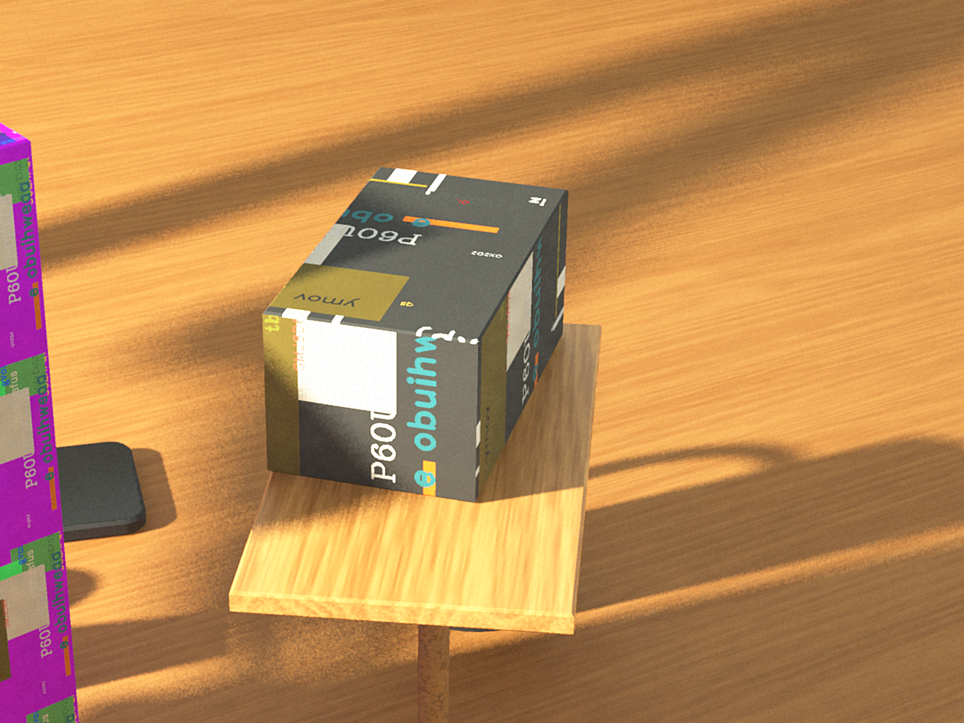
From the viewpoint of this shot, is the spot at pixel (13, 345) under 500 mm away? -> no
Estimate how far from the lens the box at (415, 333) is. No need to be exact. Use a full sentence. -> Along the camera's viewing axis, the box at (415, 333) is 703 mm out.
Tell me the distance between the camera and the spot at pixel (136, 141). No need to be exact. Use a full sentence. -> The range from the camera to the spot at pixel (136, 141) is 1409 mm.
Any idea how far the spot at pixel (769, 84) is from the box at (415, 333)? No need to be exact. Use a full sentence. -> In the real scene, the spot at pixel (769, 84) and the box at (415, 333) are separated by 866 mm, point to point.
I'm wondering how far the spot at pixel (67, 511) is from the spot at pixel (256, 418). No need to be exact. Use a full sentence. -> Measured point to point, the spot at pixel (256, 418) and the spot at pixel (67, 511) are 128 mm apart.
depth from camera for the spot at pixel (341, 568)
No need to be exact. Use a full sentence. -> The camera sees the spot at pixel (341, 568) at a depth of 691 mm.
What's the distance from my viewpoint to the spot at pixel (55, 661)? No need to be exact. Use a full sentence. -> The spot at pixel (55, 661) is at a depth of 788 mm.
